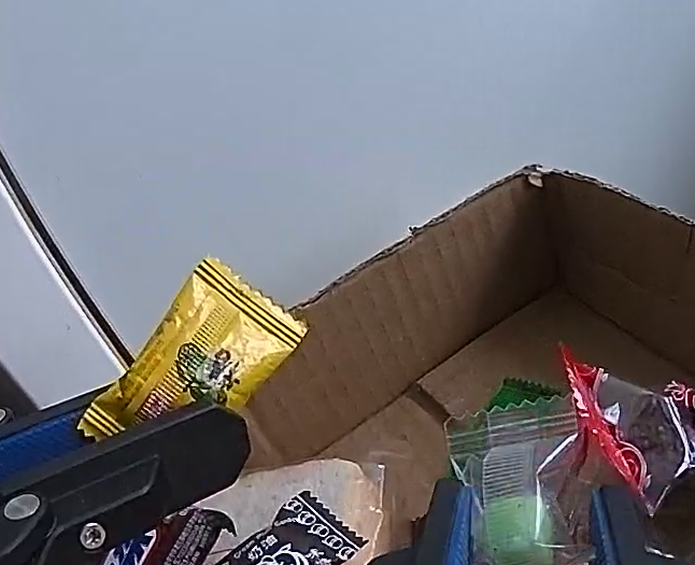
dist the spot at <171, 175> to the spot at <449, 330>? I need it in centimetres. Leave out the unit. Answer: 12.5
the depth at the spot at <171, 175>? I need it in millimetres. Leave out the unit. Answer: 245
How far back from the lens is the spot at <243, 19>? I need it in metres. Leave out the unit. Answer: 0.235
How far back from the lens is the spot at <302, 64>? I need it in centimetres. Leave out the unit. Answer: 25.6
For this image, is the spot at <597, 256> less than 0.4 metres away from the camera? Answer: Yes.
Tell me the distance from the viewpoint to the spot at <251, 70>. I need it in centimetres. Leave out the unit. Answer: 24.6
